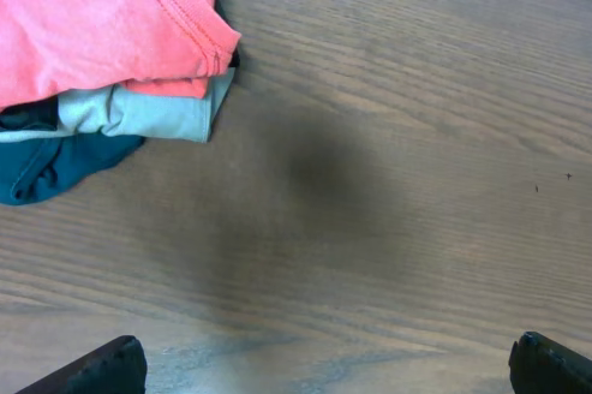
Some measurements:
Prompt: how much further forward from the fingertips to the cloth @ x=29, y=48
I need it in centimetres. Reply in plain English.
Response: Around 15.3 cm forward.

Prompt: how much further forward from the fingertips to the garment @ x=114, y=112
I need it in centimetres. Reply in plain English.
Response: Around 18.2 cm forward.

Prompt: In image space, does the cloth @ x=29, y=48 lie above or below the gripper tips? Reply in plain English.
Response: In the photo, the cloth @ x=29, y=48 is above the gripper tips.

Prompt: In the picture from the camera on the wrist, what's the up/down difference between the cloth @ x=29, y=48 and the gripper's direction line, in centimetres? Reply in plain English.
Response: Roughly 6.2 cm up.

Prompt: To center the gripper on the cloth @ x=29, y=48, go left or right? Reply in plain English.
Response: For the cloth @ x=29, y=48, it's left.

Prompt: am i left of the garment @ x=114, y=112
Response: no

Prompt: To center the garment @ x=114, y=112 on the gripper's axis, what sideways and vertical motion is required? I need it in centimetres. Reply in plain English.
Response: Shift 13.8 cm left and 2.3 cm up.

